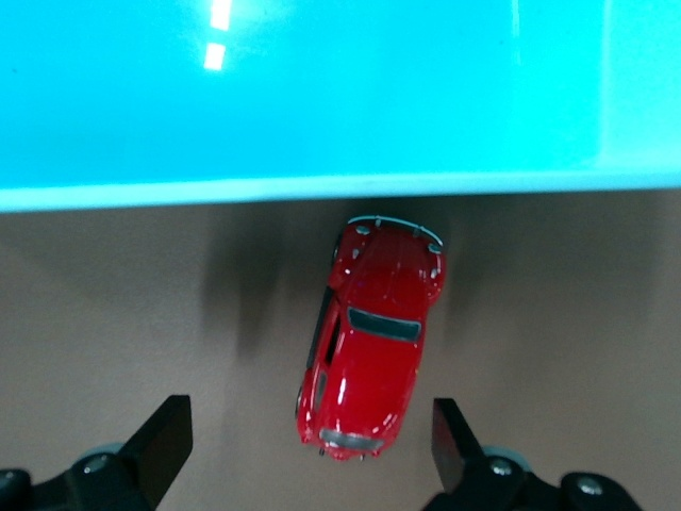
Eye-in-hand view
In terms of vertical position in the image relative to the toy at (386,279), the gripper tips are further down.
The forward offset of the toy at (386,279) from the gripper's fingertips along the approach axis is 1 cm.
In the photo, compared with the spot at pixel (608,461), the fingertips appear higher.
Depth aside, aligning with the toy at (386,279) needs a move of 3 cm to the right and 5 cm up.
